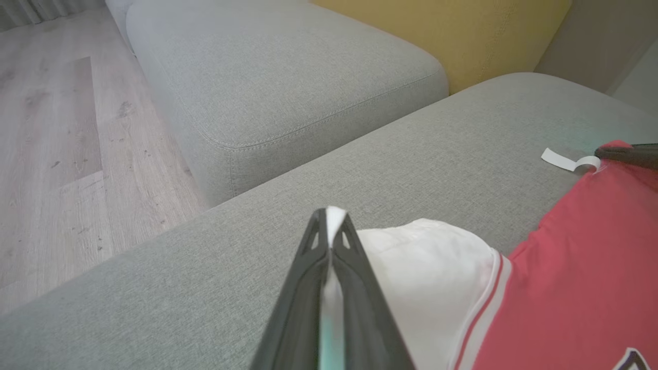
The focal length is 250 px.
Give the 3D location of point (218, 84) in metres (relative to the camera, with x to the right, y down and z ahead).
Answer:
(-0.200, -0.202, 0.450)

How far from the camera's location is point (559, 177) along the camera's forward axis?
0.260 m

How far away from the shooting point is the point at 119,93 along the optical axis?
1.139 metres

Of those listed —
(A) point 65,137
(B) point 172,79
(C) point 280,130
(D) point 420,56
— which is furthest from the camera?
(A) point 65,137

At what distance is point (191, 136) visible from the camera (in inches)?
16.58

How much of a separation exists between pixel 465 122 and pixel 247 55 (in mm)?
430

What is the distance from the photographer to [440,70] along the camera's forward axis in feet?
1.836

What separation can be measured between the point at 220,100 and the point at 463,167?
1.274 ft

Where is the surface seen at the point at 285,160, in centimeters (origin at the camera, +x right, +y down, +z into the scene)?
(-7.0, -5.7, 40.1)

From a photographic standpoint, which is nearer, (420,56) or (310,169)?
(310,169)

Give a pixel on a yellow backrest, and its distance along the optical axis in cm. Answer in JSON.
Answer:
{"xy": [462, 30], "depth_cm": 53.6}

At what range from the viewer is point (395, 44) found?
0.576 meters

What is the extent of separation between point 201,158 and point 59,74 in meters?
1.688

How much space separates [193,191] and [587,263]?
838 millimetres

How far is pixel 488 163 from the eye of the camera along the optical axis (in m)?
0.275

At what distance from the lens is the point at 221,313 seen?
0.593ft

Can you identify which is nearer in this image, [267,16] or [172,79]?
[172,79]

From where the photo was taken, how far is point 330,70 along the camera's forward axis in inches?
18.58

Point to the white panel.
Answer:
(432, 266)
